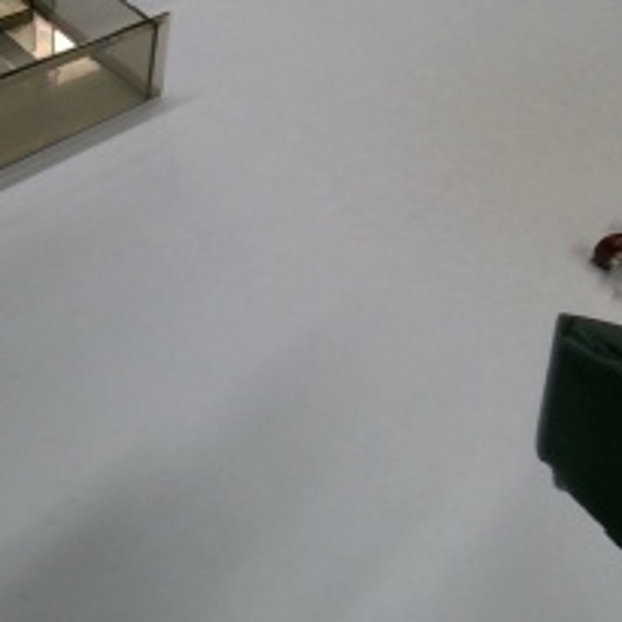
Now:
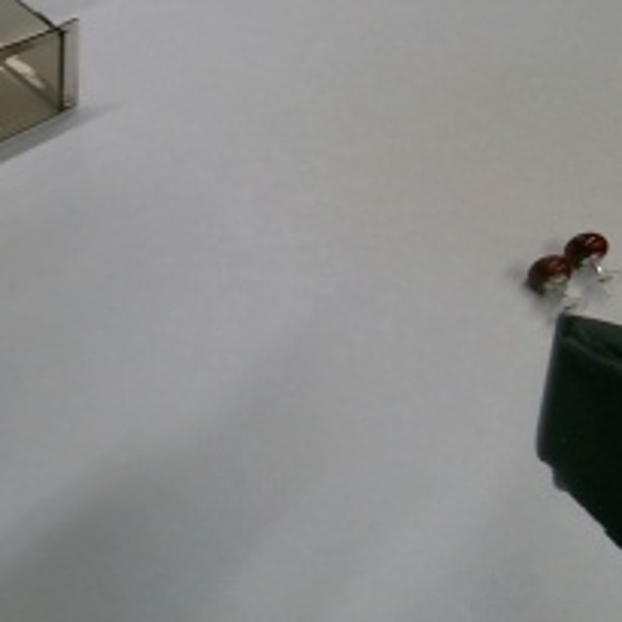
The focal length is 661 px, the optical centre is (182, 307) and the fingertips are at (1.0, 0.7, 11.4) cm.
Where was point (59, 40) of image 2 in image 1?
[152, 31]
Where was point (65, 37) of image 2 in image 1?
[158, 29]
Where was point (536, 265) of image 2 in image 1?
[602, 243]
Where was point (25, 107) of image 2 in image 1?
[116, 95]
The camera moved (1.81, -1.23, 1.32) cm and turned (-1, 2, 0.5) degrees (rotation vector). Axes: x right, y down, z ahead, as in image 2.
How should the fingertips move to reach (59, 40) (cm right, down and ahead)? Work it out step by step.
In image 1: (152, 31)
Lens distortion: small
Without the rotation = (152, 31) rotated by (1, -2, -0.5) degrees = (126, 17)
Disparity in x = 126 - 59 = 67 px
Pixels from centre = 126 - 182 = -56 px
Depth = (focal length * move right - pixels from centre * move ahead) / disparity = (661 * 1.81 - (-56) * 1.32) / 67 = (1196.41 - (-73.92)) / 67 = 1270.33 / 67 = 19.0 cm
Right of the camera = (x - centre x) * depth / focal length = (59 - 182) * 19.0 / 661 = -3.5 cm
Down from the camera = (y - centre y) * depth / focal length = (40 - 307) * 19.0 / 661 = -7.7 cm
Offset = (right, down, depth) - fingertips = (-3.5, -7.7, 19.0) - (1.0, 0.7, 11.4) = (-4.5, -8.4, 7.6) cm
Would closing now pinch that exact spot? no
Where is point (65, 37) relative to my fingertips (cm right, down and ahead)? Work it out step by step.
In image 1: (158, 29)
Lens distortion: small
Without the rotation = (158, 29) rotated by (1, -2, -0.5) degrees = (132, 15)
Disparity in x = 132 - 65 = 67 px
Pixels from centre = 132 - 182 = -50 px
Depth = (focal length * move right - pixels from centre * move ahead) / disparity = (661 * 1.81 - (-50) * 1.32) / 67 = (1196.41 - (-66)) / 67 = 1262.41 / 67 = 18.8 cm
Right of the camera = (x - centre x) * depth / focal length = (65 - 182) * 18.8 / 661 = -3.3 cm
Down from the camera = (y - centre y) * depth / focal length = (37 - 307) * 18.8 / 661 = -7.7 cm
Offset = (right, down, depth) - fingertips = (-3.3, -7.7, 18.8) - (1.0, 0.7, 11.4) = (-4.3, -8.4, 7.4) cm
Would closing now pinch that exact spot? no
